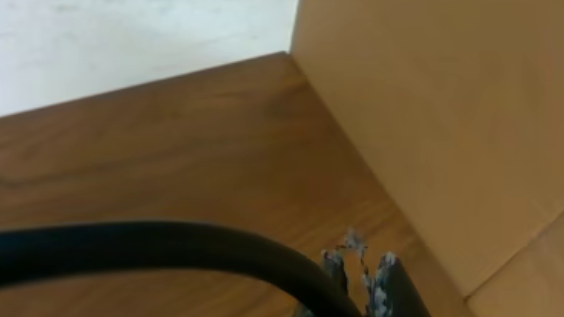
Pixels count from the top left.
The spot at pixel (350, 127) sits 0.631 m from the camera.
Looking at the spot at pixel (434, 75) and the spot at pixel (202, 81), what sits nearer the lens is the spot at pixel (434, 75).
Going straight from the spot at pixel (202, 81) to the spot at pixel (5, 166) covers 0.235 m.
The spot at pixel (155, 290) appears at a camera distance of 0.497 m.
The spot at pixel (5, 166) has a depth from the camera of 0.550 m.
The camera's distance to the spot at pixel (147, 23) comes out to 0.570 m.
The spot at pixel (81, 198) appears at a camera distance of 0.542 m.
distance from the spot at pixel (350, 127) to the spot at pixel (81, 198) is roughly 0.314 m
